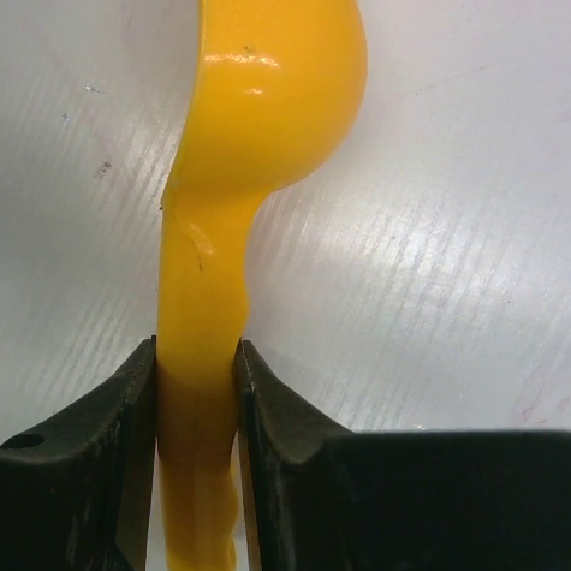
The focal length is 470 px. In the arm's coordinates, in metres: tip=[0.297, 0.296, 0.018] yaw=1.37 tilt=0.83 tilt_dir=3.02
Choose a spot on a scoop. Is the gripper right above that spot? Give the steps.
Scoop: pixel (283, 63)
Where the gripper would land: (199, 353)
Error right in the image: about 0.024 m
Error up in the image: about 0.070 m
Image right, in the arm's axes = (cos(yaw), sin(yaw)) = (cos(1.37), sin(1.37)) = (0.199, 0.980)
Image up, in the arm's axes = (-sin(yaw), cos(yaw)) = (-0.980, 0.199)
Move = error right * image right + error up * image up = 0.024 * (0.199, 0.980) + 0.070 * (-0.980, 0.199) = (-0.064, 0.037) m
New position = tip + move = (0.297, 0.296) + (-0.064, 0.037) = (0.233, 0.333) m
Length of the move = sqrt((-0.064)^2 + 0.037^2) = 0.074 m
Lined up (within 0.02 m)? 0.074 >= 0.02, so no
